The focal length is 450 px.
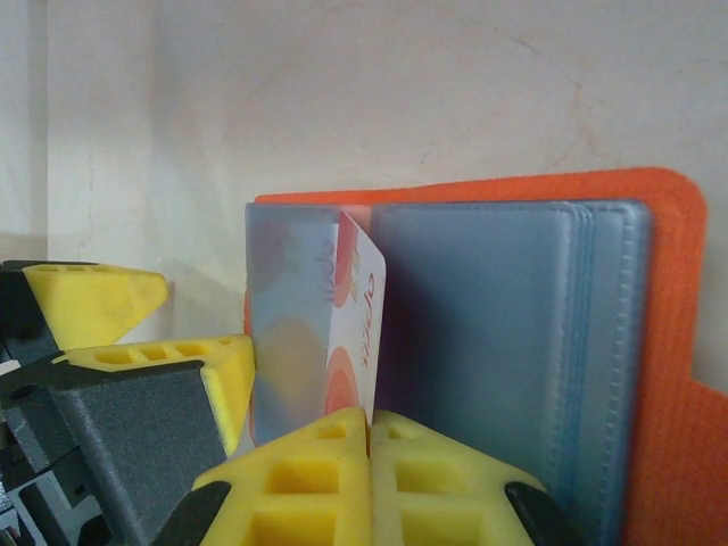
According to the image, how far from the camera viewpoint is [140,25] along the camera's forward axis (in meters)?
0.269

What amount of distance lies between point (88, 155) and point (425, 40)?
35.8 cm

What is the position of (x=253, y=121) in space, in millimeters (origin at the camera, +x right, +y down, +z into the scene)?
(-43, -60, 177)

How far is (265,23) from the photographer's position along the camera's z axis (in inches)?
6.65

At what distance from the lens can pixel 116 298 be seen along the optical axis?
22.5cm

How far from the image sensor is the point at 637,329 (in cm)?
7.0

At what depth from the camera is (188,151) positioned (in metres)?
0.224

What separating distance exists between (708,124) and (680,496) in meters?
0.060

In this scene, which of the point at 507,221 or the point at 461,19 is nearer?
the point at 507,221

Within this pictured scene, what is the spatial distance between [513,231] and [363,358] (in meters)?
0.040

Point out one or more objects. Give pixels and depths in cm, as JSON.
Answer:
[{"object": "open card holder", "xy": [666, 375], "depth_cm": 7.0}]

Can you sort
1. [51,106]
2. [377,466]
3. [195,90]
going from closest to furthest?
[377,466] < [195,90] < [51,106]

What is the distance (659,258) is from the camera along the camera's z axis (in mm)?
70

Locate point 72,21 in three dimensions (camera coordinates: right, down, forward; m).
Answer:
(-0.260, -0.226, 0.397)

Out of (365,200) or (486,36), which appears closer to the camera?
(486,36)

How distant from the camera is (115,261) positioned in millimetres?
321

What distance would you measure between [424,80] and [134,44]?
245 millimetres

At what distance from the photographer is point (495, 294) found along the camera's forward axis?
8.7cm
